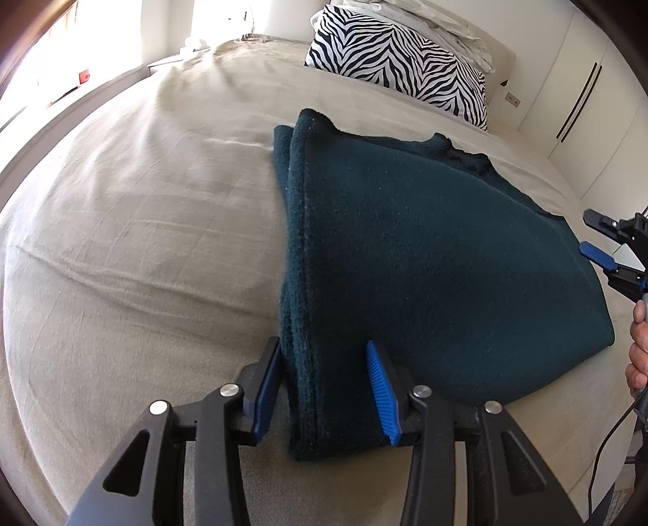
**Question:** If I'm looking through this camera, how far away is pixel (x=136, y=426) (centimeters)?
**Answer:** Roughly 5.0 centimeters from the viewpoint.

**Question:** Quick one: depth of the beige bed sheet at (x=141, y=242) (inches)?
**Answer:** About 4.6 inches from the camera.

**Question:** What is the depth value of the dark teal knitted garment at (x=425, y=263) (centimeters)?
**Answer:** It's 14.6 centimeters away.

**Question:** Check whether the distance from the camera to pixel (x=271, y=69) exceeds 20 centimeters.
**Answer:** yes

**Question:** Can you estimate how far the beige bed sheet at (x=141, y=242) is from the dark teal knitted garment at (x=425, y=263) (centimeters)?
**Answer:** roughly 17.5 centimeters

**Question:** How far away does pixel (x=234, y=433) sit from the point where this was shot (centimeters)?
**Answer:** Its depth is about 6.2 centimeters.

